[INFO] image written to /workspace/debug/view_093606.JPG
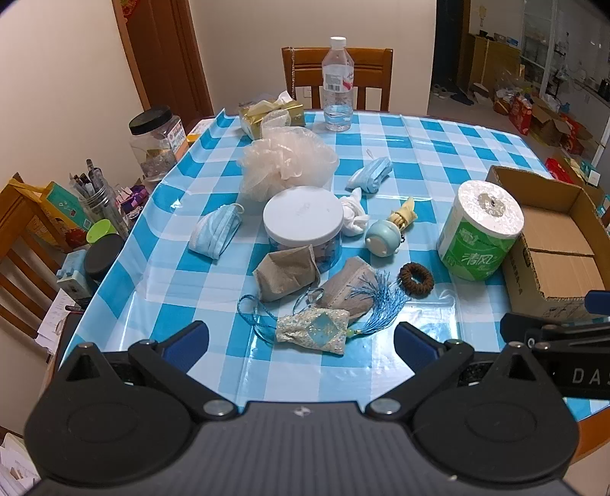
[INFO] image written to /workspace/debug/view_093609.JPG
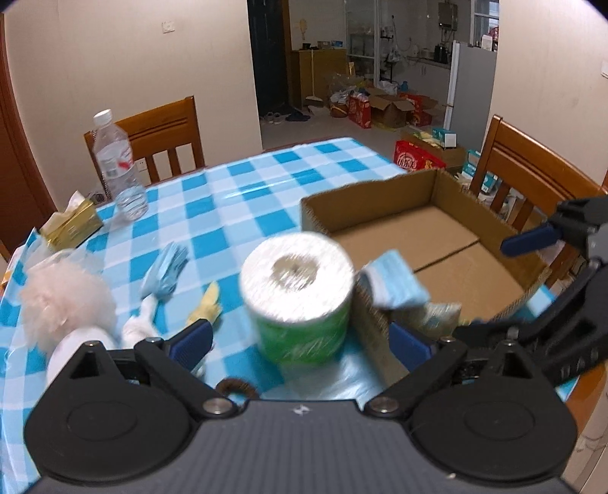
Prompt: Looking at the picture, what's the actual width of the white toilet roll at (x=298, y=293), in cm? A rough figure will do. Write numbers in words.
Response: nine centimetres

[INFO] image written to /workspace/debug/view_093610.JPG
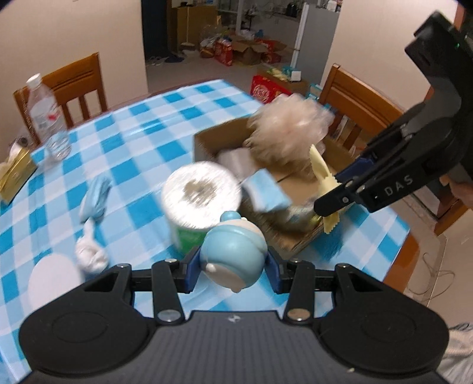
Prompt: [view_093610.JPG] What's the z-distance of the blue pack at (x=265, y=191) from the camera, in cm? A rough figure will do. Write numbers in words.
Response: thirty-two centimetres

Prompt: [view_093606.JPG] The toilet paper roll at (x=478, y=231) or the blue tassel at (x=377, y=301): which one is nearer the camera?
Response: the toilet paper roll

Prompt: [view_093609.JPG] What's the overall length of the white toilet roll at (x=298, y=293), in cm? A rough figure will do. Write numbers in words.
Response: thirteen centimetres

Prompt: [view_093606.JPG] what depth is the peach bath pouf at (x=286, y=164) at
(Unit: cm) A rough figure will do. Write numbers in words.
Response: thirty-six centimetres

